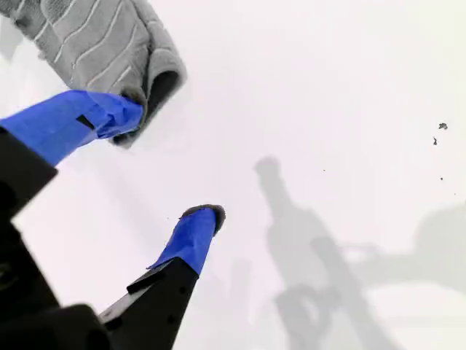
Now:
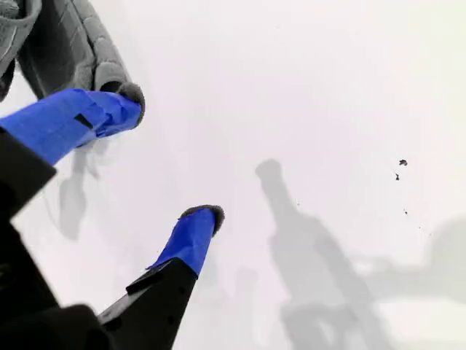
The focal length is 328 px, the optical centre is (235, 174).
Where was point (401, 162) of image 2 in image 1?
[441, 126]
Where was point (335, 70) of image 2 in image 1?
[374, 26]
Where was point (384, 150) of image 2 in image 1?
[421, 113]
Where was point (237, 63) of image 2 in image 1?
[263, 18]
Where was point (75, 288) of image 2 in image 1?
[82, 254]
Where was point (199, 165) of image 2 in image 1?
[218, 128]
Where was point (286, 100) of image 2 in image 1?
[317, 58]
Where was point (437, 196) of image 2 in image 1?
out of view
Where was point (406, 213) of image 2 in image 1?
[441, 179]
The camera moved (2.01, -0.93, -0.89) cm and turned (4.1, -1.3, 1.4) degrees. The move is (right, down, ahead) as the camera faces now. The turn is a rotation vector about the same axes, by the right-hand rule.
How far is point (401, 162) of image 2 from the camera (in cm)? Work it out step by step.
Match in image 1: (441, 126)
Lens distortion: small
Without the rotation = (441, 126) rotated by (-4.1, 1.3, -1.4) degrees = (449, 144)
Parallax in x = 449 − 401 = 48 px
Pixels from centre = 449 − 235 = 214 px
Depth = (focal length × move right − pixels from centre × move ahead) / parallax = (328 × 2.01 − 214 × (-0.89)) / 48 = (659.28 − (-190.46)) / 48 = 849.74 / 48 = 17.7 cm
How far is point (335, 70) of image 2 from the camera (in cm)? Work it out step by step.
Match in image 1: (374, 26)
Lens distortion: small
Without the rotation = (374, 26) rotated by (-4.1, 1.3, -1.4) degrees = (375, 49)
Parallax in x = 375 − 335 = 40 px
Pixels from centre = 375 − 235 = 140 px
Depth = (focal length × move right − pixels from centre × move ahead) / parallax = (328 × 2.01 − 140 × (-0.89)) / 40 = (659.28 − (-124.6)) / 40 = 783.88 / 40 = 19.6 cm
